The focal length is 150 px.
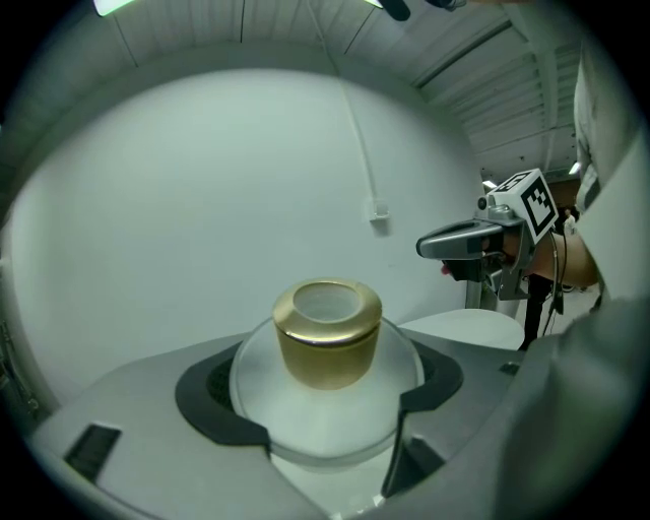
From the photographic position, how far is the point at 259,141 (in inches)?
17.72

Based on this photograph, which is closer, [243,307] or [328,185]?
[243,307]

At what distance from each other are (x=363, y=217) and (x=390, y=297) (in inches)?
15.47

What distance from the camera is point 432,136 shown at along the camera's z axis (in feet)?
2.689

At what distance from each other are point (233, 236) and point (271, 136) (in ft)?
1.296

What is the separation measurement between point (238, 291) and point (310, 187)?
441 mm

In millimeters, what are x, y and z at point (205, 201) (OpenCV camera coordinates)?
(-385, -185, 403)

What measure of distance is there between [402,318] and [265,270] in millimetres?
710

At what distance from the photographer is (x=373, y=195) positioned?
2.047 feet

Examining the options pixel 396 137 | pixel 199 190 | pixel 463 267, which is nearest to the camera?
pixel 463 267

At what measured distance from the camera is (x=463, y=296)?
1.023 meters

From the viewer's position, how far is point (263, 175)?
18.37 inches

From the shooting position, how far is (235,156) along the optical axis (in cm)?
42.5

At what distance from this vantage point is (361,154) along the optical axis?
59.9cm

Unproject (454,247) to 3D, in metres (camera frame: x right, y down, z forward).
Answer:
(0.160, -0.015, 0.157)

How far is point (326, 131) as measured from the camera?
53.7 cm

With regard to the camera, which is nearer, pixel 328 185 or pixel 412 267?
pixel 328 185
